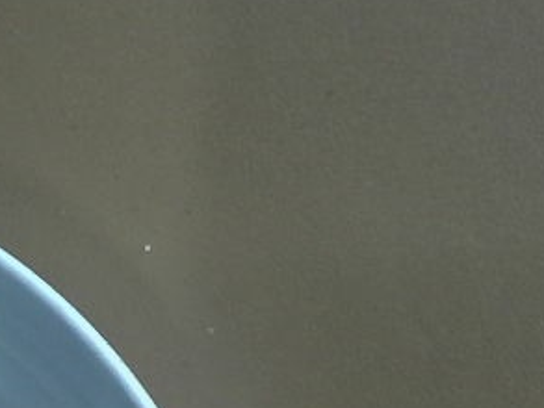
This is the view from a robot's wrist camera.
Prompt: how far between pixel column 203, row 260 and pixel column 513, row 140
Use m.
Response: 0.07 metres

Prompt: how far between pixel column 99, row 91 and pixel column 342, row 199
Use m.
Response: 0.06 metres

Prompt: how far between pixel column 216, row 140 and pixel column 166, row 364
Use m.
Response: 0.05 metres

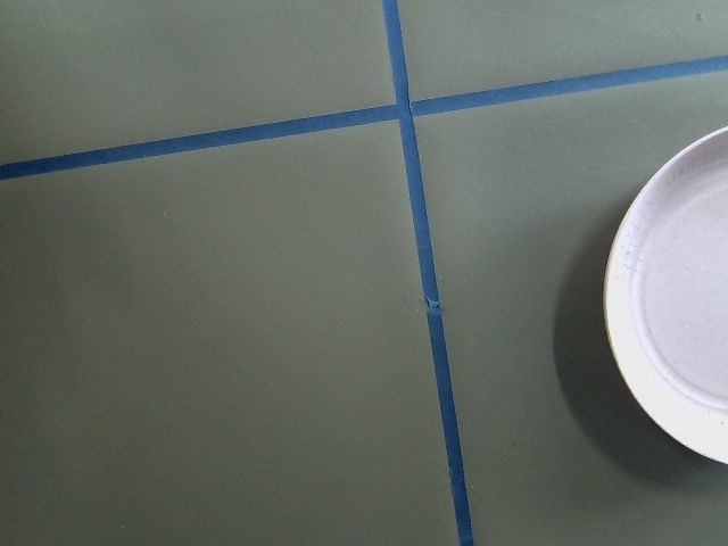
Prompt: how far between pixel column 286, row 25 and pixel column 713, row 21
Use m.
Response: 0.29 metres

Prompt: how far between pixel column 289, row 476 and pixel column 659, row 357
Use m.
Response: 0.26 metres

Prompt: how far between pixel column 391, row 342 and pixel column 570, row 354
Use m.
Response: 0.12 metres

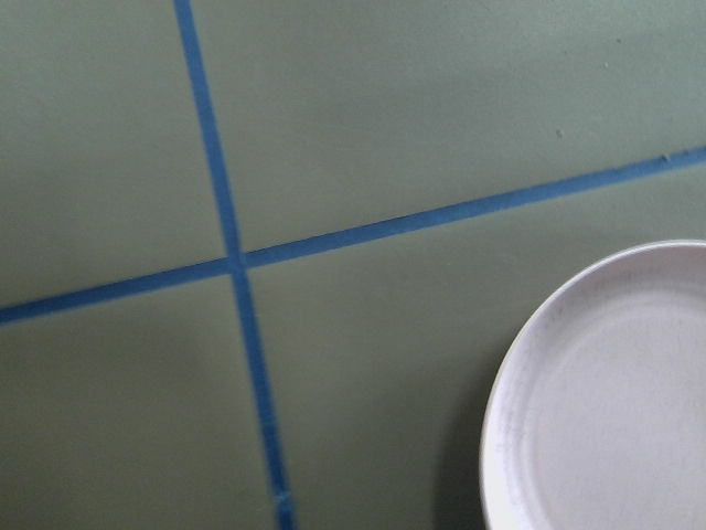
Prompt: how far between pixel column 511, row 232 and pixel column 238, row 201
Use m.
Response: 0.15 metres

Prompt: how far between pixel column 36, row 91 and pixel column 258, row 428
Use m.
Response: 0.21 metres

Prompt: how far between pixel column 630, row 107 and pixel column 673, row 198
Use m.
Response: 0.06 metres

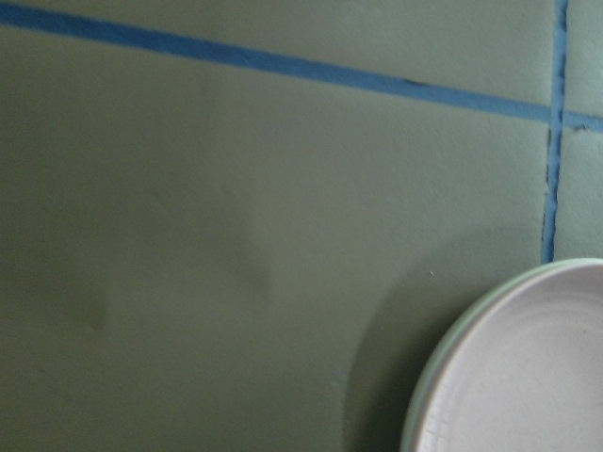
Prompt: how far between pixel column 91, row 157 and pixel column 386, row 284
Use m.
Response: 0.17 metres

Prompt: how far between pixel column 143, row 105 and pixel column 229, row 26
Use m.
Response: 0.06 metres

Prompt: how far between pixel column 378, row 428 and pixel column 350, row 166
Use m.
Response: 0.15 metres

